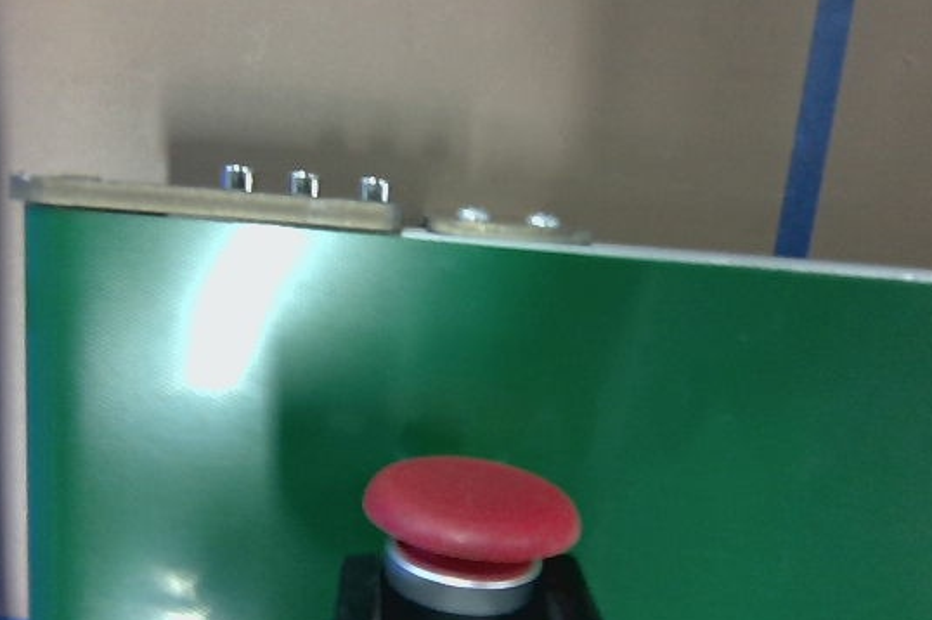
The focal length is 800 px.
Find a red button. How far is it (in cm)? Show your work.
Pixel: (470, 513)
Edge pixels: (365, 501), (578, 522)
Span in the image = sqrt((578 - 365)^2 + (522 - 501)^2) = 214 px
Real span: about 4.1 cm
Distance = focal length * real span / span in the image = 800 * 4.1 / 214 = 15.3 cm
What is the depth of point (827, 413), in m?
0.17
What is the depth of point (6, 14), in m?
0.23
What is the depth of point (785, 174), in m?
0.23
